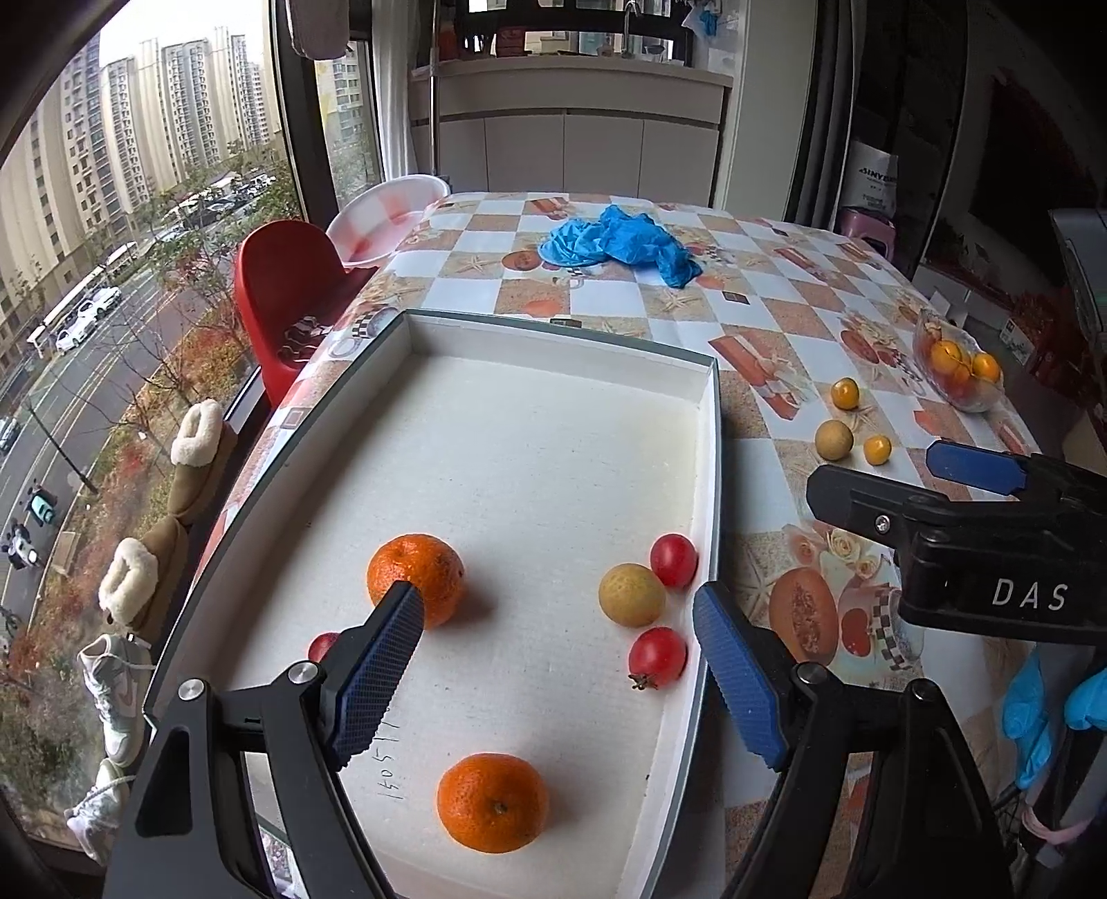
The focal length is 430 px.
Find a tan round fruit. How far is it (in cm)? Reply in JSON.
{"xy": [632, 595], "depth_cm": 15.8}
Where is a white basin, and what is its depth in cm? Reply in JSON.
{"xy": [388, 222], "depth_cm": 110.9}
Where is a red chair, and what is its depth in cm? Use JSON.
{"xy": [277, 291], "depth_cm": 68.3}
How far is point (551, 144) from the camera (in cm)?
121.8
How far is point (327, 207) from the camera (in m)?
0.981
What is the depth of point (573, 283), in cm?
36.0
